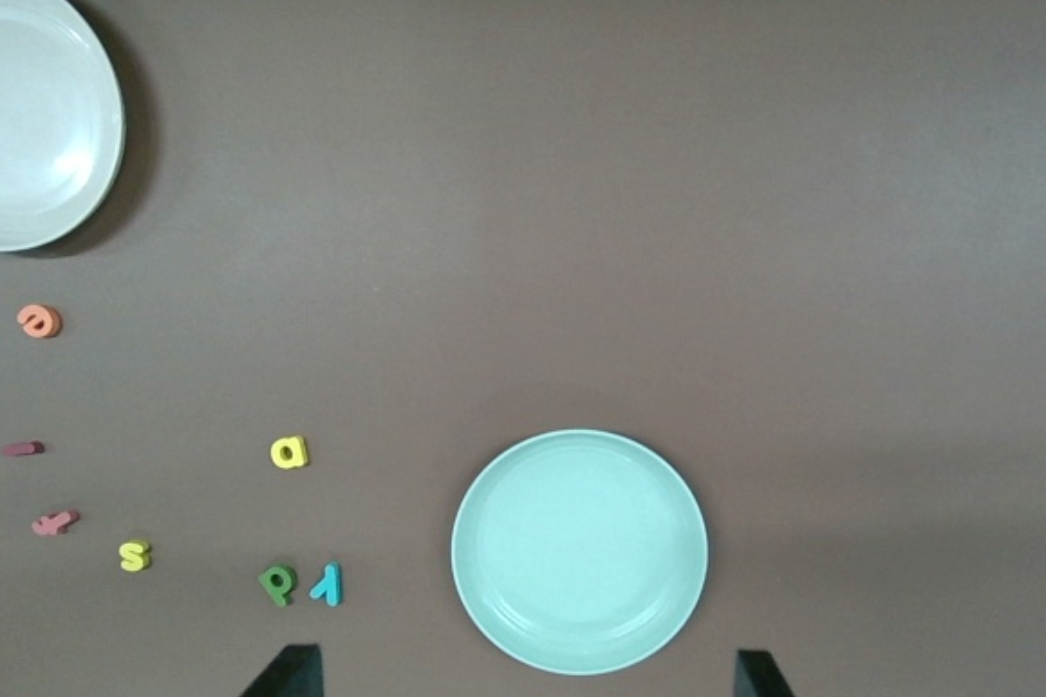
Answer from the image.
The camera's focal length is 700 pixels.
(1) I'm wondering whether the green plate at (577, 549) is less wide than 140 millimeters.
(1) No
(2) Yes
Solution: (1)
